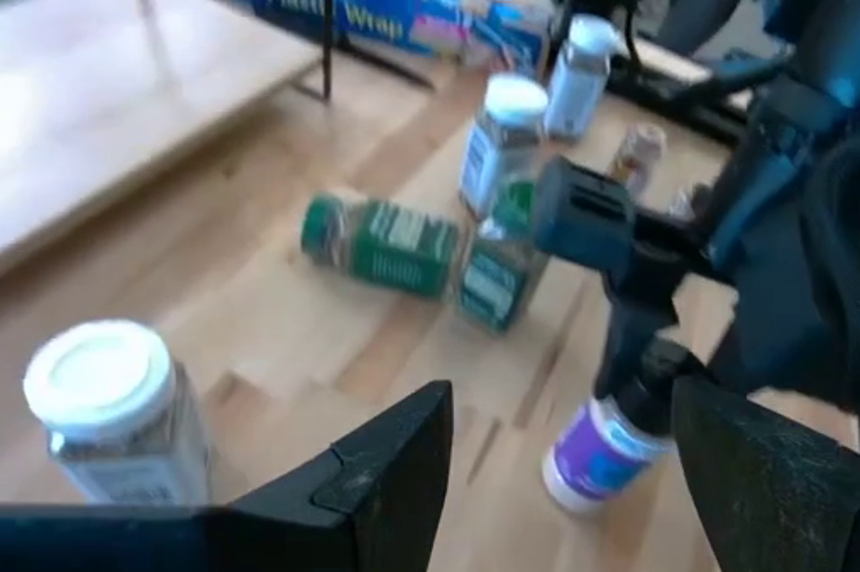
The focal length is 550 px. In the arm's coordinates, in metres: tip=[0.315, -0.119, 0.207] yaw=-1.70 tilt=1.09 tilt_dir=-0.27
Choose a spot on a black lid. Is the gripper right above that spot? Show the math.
Black lid: at (644, 400)
Spot straight below the gripper: below the picture
Offset right in the picture ≈ 0.082 m
Offset up in the picture ≈ 0.076 m
Picture right, in the arm's axes = (cos(yaw), sin(yaw)) = (cos(-1.70), sin(-1.70)) = (-0.129, -0.992)
Picture up, in the arm's axes = (-sin(yaw), cos(yaw)) = (0.992, -0.129)
Move = offset right · picture right + offset up · picture up = 0.082 · (-0.129, -0.992) + 0.076 · (0.992, -0.129) = (0.065, -0.091) m
Goal = tip + move = (0.315, -0.119) + (0.065, -0.091) = (0.380, -0.210) m
Length of the move = √(0.065² + (-0.091)²) = 0.112 m
Lined up (within 0.02 m)? 0.112 ≥ 0.02, so no
